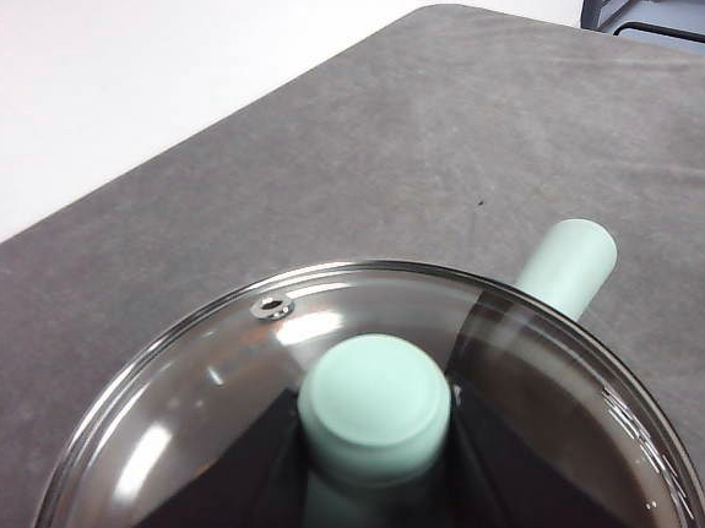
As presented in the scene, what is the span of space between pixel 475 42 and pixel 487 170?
27.3cm

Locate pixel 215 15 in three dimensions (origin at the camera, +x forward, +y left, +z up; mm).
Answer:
(530, 128, 233)

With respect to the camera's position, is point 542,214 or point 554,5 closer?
point 542,214

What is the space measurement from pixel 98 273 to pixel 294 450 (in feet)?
1.21

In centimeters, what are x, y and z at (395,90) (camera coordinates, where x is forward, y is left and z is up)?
(60.0, -4.6, 18.8)

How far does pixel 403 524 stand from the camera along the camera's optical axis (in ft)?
0.36

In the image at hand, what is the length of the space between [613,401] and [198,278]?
314 mm

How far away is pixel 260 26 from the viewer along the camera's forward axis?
1.883 ft

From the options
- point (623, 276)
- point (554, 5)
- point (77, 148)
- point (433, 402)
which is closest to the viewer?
point (433, 402)

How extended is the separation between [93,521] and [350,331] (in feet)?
0.29

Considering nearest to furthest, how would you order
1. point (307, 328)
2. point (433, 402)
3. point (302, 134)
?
point (433, 402)
point (307, 328)
point (302, 134)

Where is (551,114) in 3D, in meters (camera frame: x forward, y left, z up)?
(0.539, -0.194, 0.147)

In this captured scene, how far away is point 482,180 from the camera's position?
0.47 metres

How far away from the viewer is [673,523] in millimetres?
132

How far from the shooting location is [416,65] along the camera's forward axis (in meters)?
0.64

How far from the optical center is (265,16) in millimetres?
575

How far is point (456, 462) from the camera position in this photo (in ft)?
0.31

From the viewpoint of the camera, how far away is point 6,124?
1.412 feet

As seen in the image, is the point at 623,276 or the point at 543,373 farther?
the point at 623,276

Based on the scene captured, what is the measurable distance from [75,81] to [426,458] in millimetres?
461

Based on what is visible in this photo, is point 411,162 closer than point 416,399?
No

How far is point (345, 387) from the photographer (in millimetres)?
109

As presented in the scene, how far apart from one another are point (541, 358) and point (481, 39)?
0.60m
